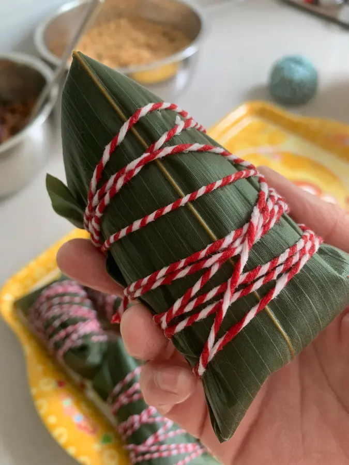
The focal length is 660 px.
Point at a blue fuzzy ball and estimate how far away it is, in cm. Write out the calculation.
Pixel: (293, 80)
Edges: (281, 103), (305, 58)
Size in pixels = sqrt((305 - 281)^2 + (103 - 58)^2) = 51 px
True size ≈ 5.0 cm
Distance = focal length * true size / size in pixels = 660 * 5.0 / 51 = 64.7 cm
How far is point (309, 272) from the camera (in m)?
0.356
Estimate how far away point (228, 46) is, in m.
0.740
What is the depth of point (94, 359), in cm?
44.7
